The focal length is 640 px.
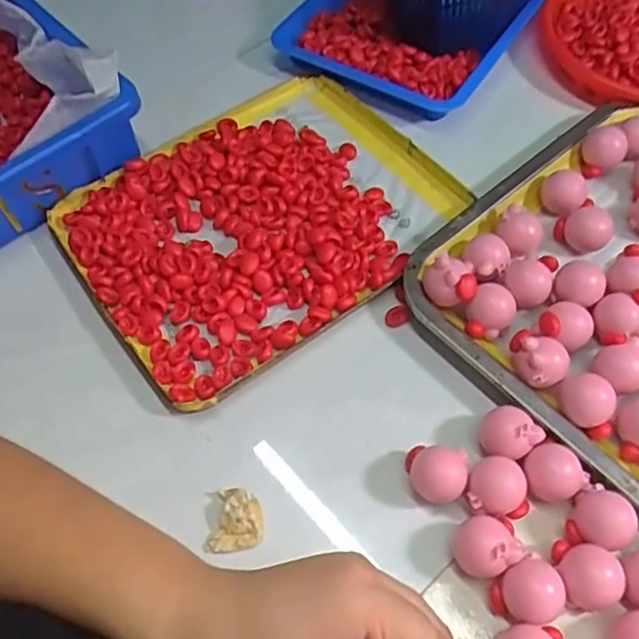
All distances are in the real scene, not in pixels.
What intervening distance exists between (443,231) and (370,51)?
0.661 feet

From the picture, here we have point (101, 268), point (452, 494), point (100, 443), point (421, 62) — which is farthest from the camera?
point (421, 62)

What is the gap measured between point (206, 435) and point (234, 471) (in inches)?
1.17

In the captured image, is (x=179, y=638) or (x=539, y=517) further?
(x=539, y=517)

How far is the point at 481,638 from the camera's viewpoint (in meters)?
0.324

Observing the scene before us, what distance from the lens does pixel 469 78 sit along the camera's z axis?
0.505 m

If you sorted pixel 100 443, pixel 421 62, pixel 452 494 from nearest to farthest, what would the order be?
pixel 452 494 < pixel 100 443 < pixel 421 62

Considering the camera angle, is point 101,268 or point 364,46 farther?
point 364,46

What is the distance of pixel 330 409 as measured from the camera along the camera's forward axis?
379 mm

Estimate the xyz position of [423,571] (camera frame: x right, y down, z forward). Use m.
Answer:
(0.054, 0.132, 0.337)

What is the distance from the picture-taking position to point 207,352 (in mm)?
400

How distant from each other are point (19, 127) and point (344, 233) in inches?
11.40

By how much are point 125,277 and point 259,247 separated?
9.1 cm

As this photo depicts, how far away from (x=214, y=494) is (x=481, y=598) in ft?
0.497

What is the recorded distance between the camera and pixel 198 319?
0.415 meters

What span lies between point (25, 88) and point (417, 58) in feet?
1.045

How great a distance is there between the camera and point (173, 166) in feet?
1.551

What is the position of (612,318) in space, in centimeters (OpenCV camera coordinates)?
(17.6, -0.1, 38.7)

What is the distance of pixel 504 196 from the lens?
1.463 feet

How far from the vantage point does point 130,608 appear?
10.31 inches

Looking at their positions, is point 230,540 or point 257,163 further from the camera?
point 257,163

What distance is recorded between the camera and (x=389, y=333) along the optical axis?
411mm

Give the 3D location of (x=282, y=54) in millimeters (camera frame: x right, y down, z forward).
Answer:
(-32, -232, 564)
